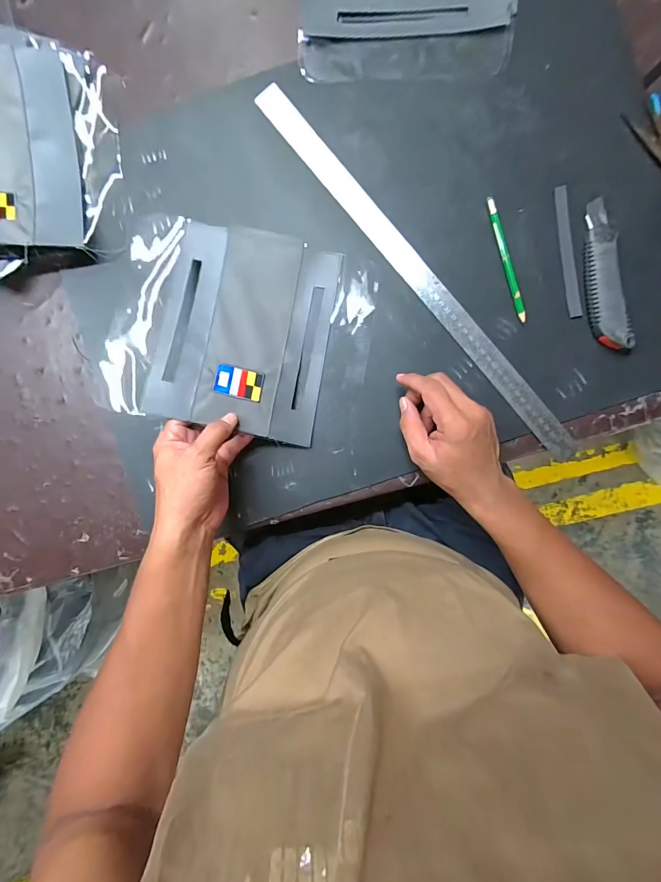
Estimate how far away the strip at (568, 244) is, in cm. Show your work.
Edge pixels: (558, 186), (575, 318)
Actual span parallel to the image plane ≈ 14.5 cm
Span in the image = sqrt((575 - 558)^2 + (318 - 186)^2) = 133 px
Focal length ≈ 360 px
Depth = focal length * actual span / span in the image = 360 * 14.5 / 133 = 39.2 cm
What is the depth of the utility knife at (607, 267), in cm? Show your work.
Edge pixels: (589, 201), (615, 351)
Actual span parallel to the image plane ≈ 15.9 cm
Span in the image = sqrt((615 - 589)^2 + (351 - 201)^2) = 152 px
Depth = focal length * actual span / span in the image = 360 * 15.9 / 152 = 37.7 cm
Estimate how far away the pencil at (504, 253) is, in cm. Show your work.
Edge pixels: (488, 197), (524, 324)
Actual span parallel to the image plane ≈ 14.2 cm
Span in the image = sqrt((524 - 488)^2 + (324 - 197)^2) = 132 px
Depth = focal length * actual span / span in the image = 360 * 14.2 / 132 = 38.7 cm
